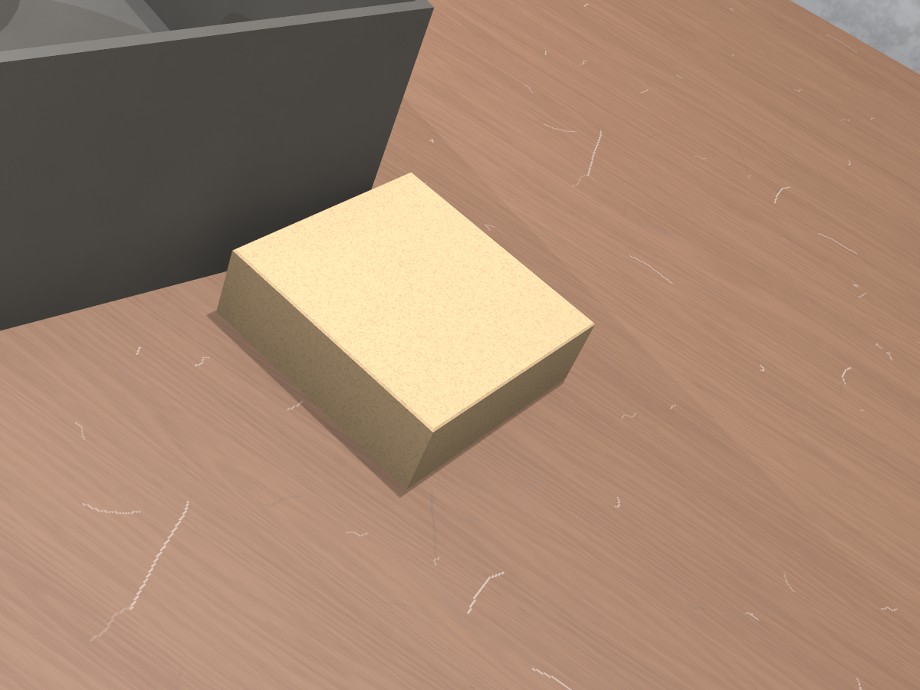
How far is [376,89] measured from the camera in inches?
19.76

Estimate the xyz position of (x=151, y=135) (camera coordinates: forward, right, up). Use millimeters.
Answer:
(442, -108, 73)

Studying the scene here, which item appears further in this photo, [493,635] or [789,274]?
[789,274]

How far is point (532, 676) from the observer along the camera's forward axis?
43.4cm

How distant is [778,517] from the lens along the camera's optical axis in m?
0.528

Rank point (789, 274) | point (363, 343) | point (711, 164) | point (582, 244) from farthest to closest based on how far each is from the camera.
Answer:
point (711, 164) > point (789, 274) > point (582, 244) > point (363, 343)

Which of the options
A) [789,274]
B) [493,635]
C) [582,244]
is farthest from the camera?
[789,274]

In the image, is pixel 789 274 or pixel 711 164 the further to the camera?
pixel 711 164

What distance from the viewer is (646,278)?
0.616 metres

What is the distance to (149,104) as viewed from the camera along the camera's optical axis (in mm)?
431

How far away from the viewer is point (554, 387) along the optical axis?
21.25 inches

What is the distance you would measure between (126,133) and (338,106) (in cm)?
9.3

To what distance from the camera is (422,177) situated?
615 mm

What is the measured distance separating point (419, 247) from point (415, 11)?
95 mm

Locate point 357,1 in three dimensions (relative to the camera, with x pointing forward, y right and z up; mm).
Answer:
(513, -42, 139)

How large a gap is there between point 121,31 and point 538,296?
0.255 metres

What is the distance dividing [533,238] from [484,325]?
0.401 feet

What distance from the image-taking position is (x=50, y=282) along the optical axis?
0.464 m

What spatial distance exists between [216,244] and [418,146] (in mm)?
157

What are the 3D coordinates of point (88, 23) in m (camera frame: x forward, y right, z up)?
(0.612, -0.179, 0.155)

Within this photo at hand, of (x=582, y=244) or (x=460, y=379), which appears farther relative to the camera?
(x=582, y=244)

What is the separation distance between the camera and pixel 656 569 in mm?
486

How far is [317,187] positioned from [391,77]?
56 mm
